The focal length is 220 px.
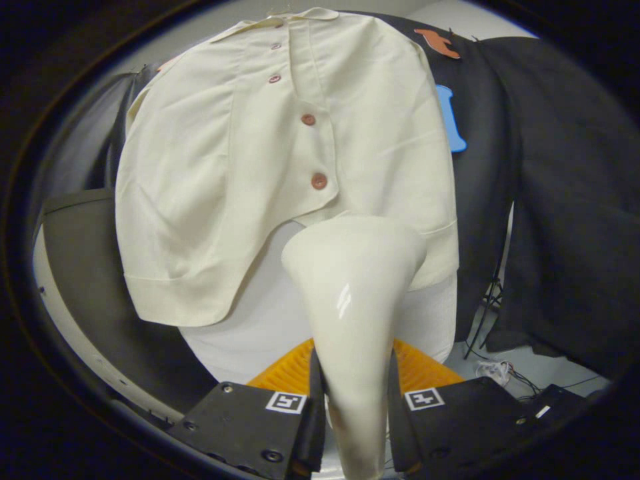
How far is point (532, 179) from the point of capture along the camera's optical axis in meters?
0.47

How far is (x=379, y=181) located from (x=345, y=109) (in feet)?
0.33

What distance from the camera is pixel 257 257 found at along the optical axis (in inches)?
7.91

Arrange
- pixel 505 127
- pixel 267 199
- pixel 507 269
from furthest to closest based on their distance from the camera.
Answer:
1. pixel 507 269
2. pixel 505 127
3. pixel 267 199

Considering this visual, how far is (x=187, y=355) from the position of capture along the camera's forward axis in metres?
0.22

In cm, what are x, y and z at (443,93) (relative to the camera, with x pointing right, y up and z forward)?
(34.7, 53.8, 44.3)

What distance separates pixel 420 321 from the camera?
8.89 inches

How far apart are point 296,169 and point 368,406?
213 mm

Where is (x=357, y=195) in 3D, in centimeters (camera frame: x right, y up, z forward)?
(3.4, 4.7, 19.5)

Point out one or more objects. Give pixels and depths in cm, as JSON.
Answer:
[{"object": "small square black-and-white marker", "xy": [285, 402], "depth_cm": 5.9}]

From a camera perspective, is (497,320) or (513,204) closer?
(513,204)

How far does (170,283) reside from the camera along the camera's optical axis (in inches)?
7.57

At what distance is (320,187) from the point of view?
196 millimetres

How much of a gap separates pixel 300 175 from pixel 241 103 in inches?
4.97

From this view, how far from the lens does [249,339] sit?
21.3 centimetres

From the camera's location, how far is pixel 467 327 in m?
0.88

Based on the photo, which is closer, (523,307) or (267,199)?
(267,199)
